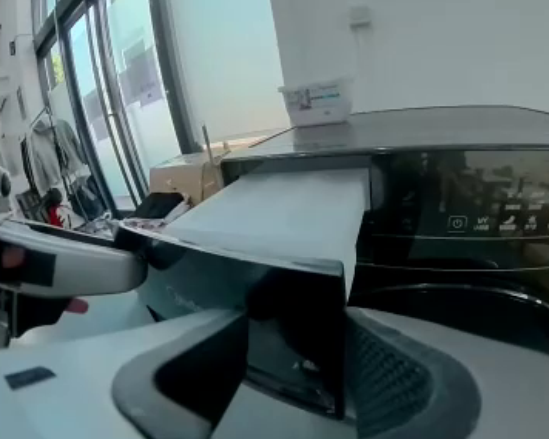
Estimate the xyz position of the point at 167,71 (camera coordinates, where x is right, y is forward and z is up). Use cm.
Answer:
(-78.6, 140.1, 103.0)

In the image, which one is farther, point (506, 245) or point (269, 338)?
point (506, 245)

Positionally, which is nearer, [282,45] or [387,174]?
[387,174]

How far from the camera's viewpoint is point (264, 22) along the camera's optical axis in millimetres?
1040

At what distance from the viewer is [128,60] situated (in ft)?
5.01

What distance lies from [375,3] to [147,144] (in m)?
1.96

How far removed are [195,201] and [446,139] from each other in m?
1.17

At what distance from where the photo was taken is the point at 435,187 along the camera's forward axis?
185mm

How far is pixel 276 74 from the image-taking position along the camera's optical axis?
1160 millimetres

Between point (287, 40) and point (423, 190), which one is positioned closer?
point (423, 190)

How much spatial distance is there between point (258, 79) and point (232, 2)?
0.53 m

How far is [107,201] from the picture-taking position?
244.1cm

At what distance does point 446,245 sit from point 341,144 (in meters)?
0.16

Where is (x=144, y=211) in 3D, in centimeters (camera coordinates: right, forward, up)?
(-70.1, 118.0, 3.2)

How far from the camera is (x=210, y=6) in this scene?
1106mm

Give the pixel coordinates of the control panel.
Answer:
[528, 217]

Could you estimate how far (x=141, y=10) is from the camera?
1.27m

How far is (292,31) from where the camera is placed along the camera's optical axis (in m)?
0.80
